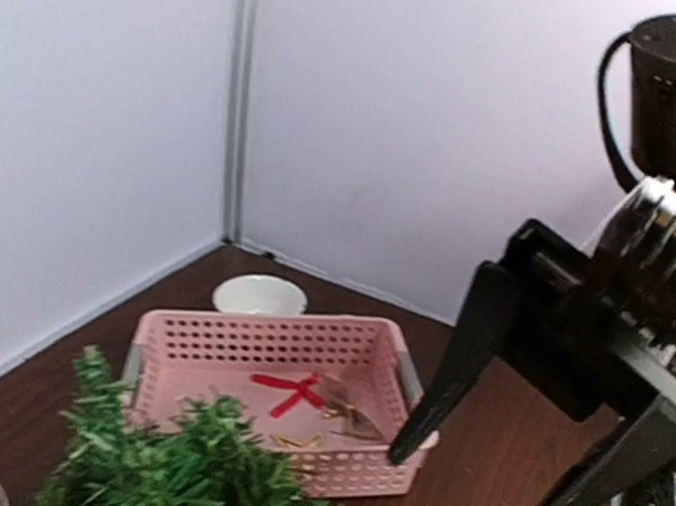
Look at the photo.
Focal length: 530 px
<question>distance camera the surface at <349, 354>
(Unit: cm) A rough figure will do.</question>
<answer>64</answer>
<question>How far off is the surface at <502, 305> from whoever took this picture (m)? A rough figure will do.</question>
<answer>0.18</answer>
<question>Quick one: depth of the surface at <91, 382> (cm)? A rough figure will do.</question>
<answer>19</answer>
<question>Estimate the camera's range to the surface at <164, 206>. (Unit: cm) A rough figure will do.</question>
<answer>82</answer>
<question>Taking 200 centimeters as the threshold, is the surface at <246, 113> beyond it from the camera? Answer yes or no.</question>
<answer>no</answer>
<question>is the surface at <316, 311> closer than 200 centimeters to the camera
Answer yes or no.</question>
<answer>yes</answer>
